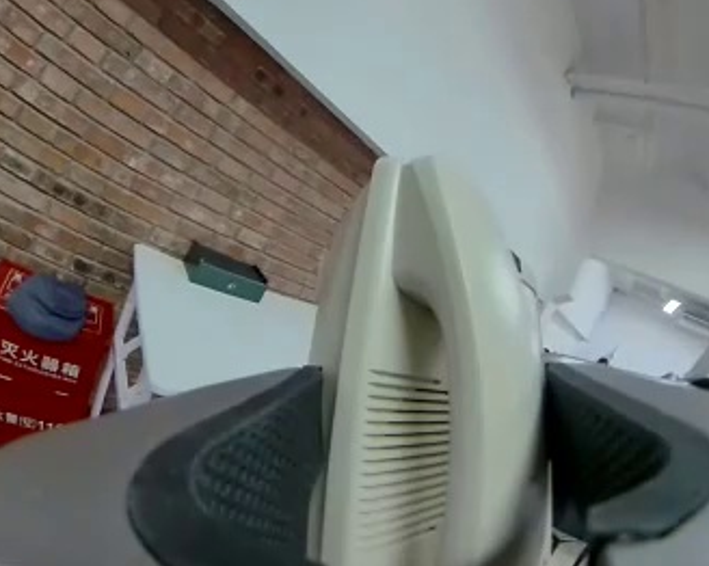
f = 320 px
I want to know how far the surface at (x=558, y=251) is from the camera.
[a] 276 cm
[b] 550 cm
[a]

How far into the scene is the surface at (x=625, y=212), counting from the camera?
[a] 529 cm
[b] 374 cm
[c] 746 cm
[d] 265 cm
[d]

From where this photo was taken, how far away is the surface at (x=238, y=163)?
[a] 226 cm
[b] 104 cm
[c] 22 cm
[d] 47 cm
[b]

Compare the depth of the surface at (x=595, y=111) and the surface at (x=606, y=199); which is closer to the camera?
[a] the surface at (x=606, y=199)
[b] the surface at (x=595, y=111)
[b]

